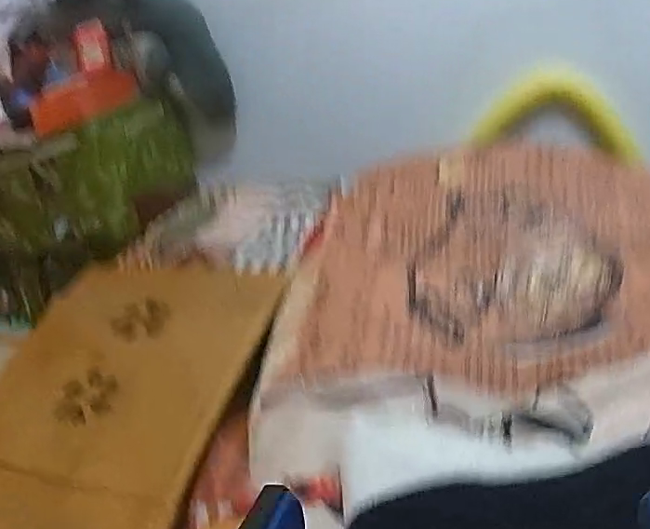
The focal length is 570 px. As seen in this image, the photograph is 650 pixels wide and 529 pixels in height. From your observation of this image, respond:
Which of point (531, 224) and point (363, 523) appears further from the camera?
point (531, 224)

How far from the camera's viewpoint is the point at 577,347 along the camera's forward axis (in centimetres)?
47.6

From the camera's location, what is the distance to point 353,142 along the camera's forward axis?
5.042ft

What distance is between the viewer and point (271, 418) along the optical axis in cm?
45.2

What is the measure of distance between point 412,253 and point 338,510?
13.03 inches

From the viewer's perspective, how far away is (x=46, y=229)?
1.383 meters

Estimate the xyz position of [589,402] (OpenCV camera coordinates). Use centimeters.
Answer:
(18.4, 9.6, 36.1)

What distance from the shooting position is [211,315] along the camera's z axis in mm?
665

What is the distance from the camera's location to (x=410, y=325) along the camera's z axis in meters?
0.528

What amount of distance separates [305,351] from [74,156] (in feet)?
3.221

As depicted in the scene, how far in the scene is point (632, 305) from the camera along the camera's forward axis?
48.1cm

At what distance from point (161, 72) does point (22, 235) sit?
1.824 feet

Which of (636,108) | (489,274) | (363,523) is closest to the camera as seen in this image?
(363,523)

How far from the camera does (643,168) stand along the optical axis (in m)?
0.684

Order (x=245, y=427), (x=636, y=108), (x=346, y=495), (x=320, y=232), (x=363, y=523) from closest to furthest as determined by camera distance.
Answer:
(x=363, y=523), (x=346, y=495), (x=245, y=427), (x=320, y=232), (x=636, y=108)

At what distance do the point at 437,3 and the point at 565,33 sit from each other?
321mm

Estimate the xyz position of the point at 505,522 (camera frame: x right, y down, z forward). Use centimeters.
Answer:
(8.3, 12.3, 24.4)

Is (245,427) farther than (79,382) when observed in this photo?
No

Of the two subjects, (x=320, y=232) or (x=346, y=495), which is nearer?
(x=346, y=495)

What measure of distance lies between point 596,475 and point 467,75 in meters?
1.267

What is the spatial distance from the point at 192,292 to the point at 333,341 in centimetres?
25.6

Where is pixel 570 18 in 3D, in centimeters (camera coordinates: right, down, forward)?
(55.1, -62.1, 120.8)

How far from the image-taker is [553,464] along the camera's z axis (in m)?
0.308
